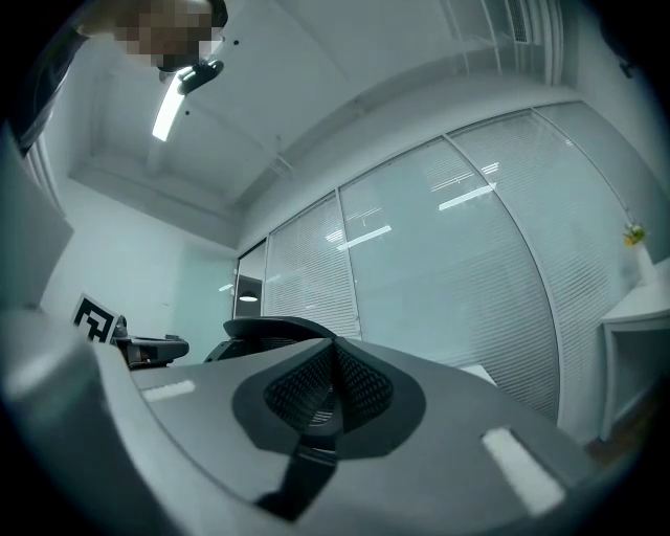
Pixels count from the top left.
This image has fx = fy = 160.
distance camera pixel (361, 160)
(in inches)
Approximately 53.2 inches.

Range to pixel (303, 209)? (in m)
Looks like 1.617 metres.

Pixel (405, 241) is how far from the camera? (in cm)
Pixel (405, 241) sits about 93.7 centimetres away.

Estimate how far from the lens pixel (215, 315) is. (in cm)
That's 180.4 centimetres.

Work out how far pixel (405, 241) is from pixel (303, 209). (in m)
I get 1.125 metres.

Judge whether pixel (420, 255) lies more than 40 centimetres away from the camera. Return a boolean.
True

